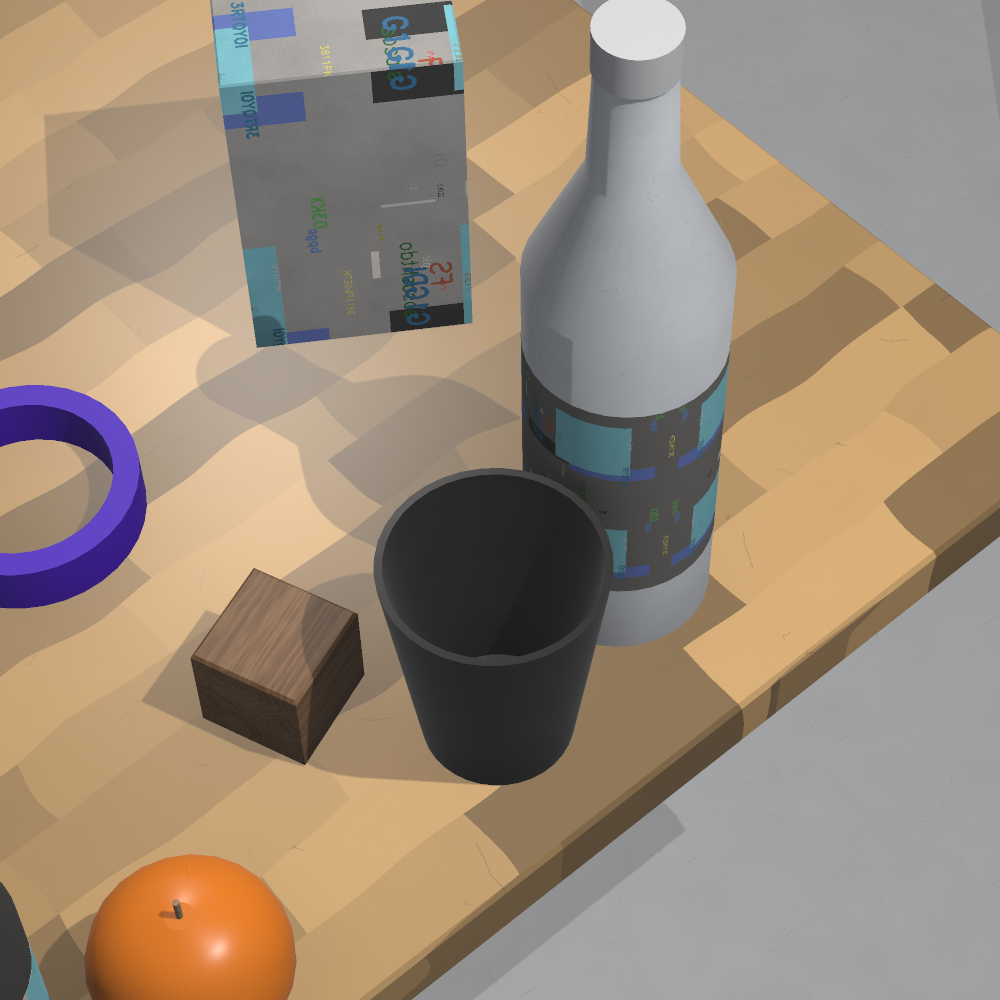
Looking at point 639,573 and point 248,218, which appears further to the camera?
point 248,218

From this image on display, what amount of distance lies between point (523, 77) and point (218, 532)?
294 mm

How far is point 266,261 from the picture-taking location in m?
1.062

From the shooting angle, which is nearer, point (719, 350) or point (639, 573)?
point (719, 350)

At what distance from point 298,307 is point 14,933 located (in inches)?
14.85

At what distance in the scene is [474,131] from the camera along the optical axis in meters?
1.183

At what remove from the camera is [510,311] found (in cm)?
111.8

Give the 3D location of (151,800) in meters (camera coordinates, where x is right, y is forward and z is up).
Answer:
(-0.135, 0.975, -0.116)

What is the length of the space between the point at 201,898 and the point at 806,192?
0.466m

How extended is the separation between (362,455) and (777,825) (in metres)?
0.911

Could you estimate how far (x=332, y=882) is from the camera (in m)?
0.954

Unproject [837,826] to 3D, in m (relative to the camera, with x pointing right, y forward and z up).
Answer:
(0.254, 1.901, -0.246)

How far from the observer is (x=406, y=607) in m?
0.949

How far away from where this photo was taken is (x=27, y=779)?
3.221 feet

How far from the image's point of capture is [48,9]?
1235mm

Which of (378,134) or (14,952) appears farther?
(378,134)

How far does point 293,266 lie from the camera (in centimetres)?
106.7
